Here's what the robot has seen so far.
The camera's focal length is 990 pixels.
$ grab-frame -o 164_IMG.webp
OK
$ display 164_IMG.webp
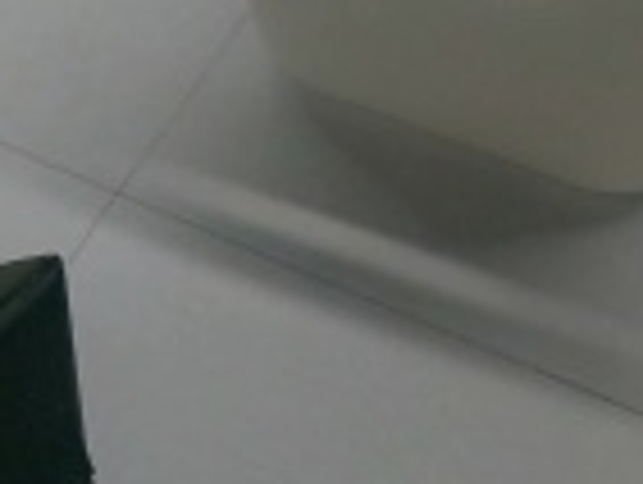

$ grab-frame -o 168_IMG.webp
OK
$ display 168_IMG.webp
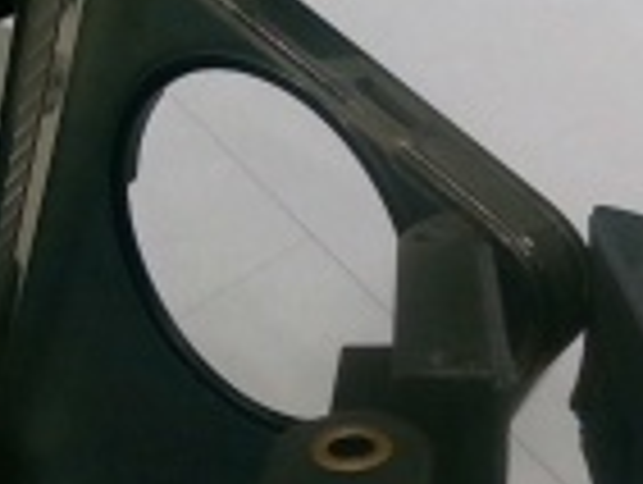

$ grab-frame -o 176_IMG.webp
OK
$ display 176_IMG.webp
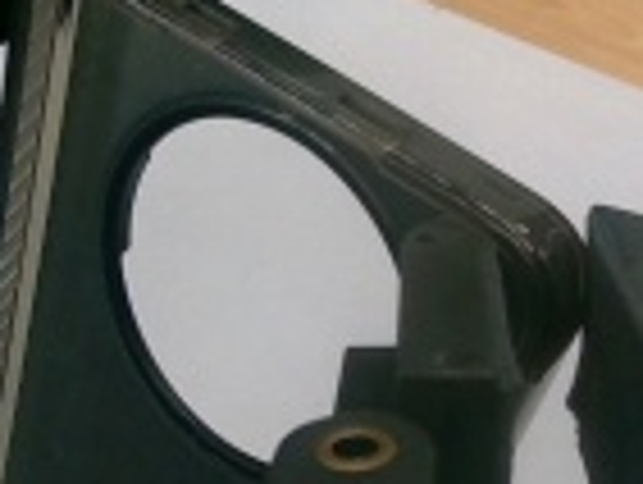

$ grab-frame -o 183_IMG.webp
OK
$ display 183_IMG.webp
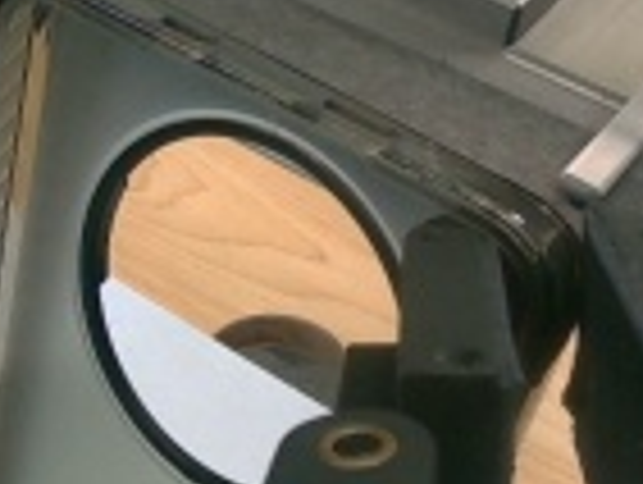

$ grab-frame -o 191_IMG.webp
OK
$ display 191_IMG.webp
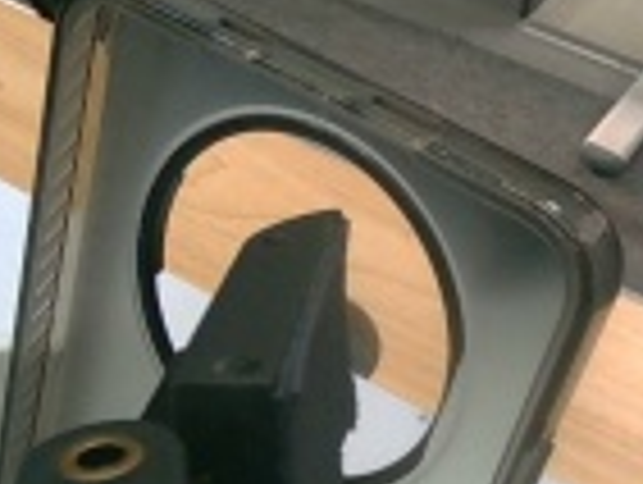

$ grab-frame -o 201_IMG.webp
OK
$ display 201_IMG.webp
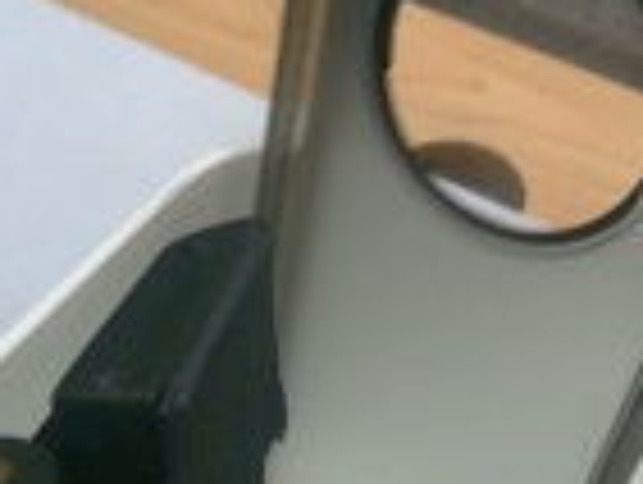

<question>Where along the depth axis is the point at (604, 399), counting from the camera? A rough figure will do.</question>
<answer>157 mm</answer>
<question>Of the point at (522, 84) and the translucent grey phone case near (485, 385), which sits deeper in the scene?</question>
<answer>The point at (522, 84)</answer>
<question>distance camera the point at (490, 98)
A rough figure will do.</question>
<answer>373 mm</answer>
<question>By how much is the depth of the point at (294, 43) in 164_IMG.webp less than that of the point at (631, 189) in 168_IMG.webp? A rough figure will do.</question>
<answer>174 mm</answer>
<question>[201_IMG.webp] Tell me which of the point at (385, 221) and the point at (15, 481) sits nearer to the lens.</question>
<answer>The point at (15, 481)</answer>
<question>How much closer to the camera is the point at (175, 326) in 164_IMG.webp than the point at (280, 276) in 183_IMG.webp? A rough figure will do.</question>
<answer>174 mm</answer>
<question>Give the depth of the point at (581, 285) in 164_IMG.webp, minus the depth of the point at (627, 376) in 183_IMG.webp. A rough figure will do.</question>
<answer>89 mm</answer>
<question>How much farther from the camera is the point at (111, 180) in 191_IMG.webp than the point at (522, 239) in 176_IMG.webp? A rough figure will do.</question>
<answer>45 mm</answer>
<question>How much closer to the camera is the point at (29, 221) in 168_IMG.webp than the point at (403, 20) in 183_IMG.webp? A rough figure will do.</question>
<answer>1572 mm</answer>
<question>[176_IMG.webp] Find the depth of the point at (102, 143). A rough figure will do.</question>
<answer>118 mm</answer>
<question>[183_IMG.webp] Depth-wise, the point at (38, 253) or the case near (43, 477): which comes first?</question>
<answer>The point at (38, 253)</answer>
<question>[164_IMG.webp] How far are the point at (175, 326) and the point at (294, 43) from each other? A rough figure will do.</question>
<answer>54 mm</answer>
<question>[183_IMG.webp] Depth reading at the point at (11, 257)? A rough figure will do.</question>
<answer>130 mm</answer>
